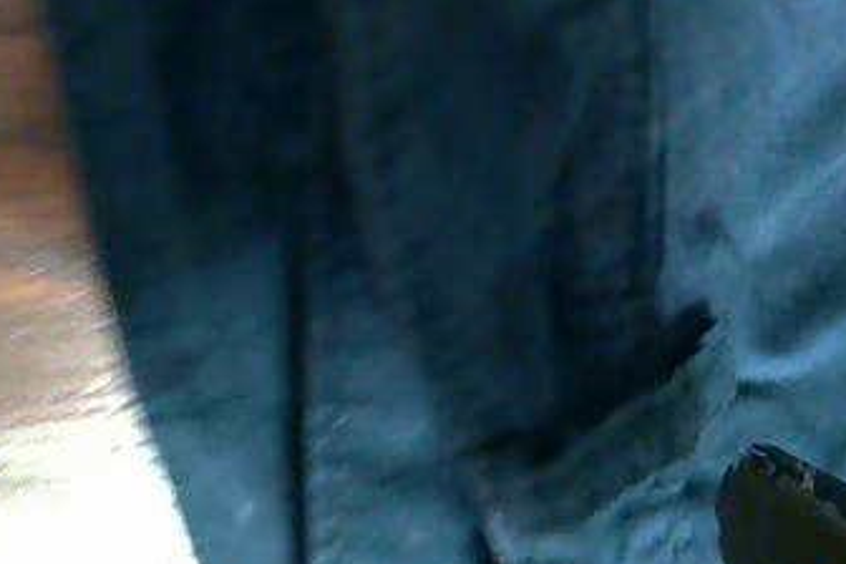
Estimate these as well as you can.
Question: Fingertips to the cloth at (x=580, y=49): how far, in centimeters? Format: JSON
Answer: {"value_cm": 8.5}

